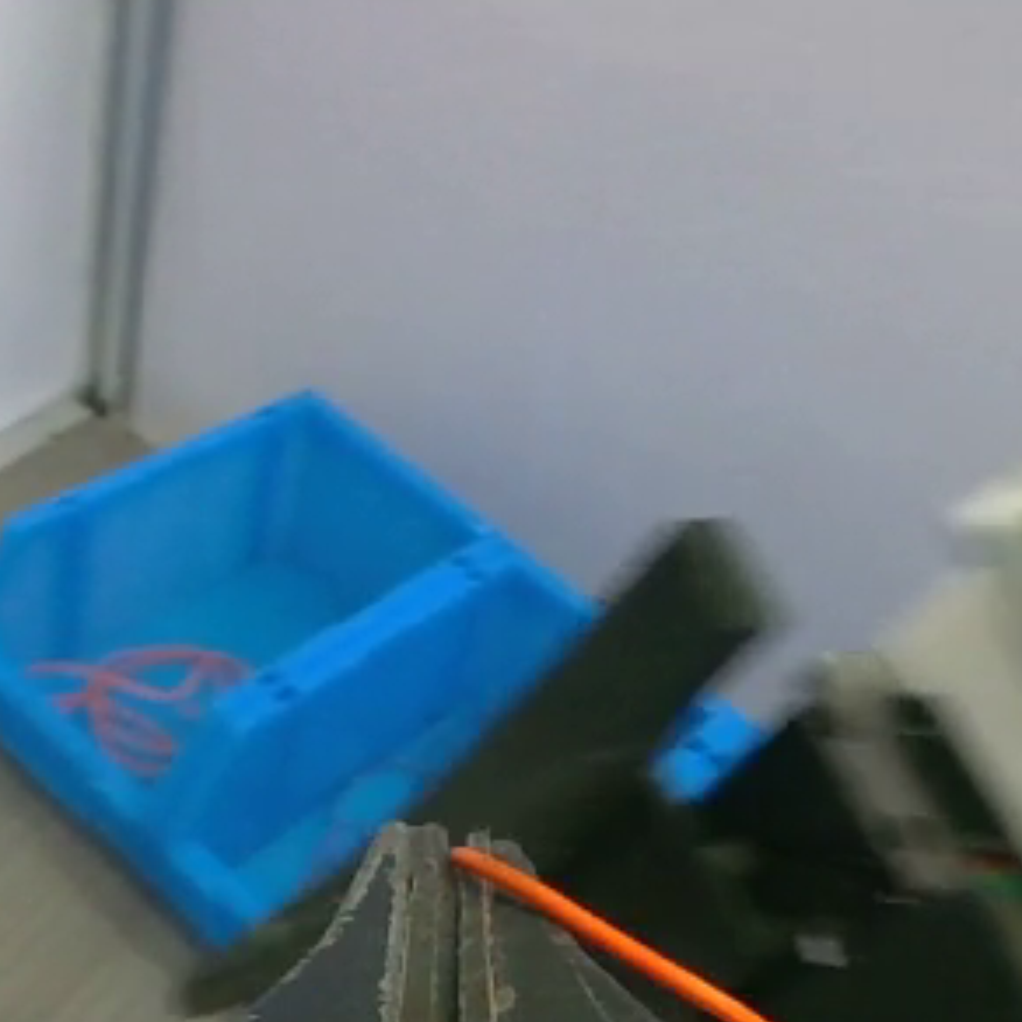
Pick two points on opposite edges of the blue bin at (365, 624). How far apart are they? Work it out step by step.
Actual size ≈ 25.1 cm
Edges: (71, 808), (405, 463)
Size in the image = √((405 − 71)² + (808 − 463)²) = 480 px
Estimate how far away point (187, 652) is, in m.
0.752
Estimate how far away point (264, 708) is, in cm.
59.9
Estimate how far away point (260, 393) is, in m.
0.874
